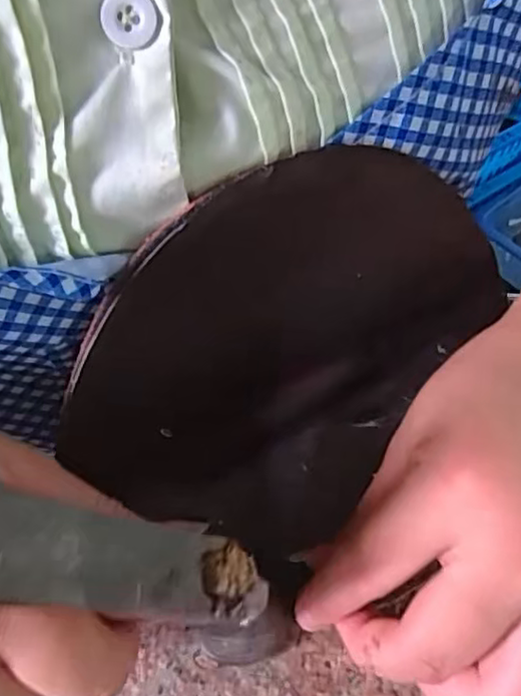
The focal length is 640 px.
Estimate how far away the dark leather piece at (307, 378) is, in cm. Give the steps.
Opposite edges: (415, 157), (143, 517)
Actual span ≈ 14.9 cm
Span in the image = √((415 − 143)² + (517 − 157)²) = 451 px
Depth = focal length × actual span / span in the image = 640 × 14.9 / 451 = 21.1 cm
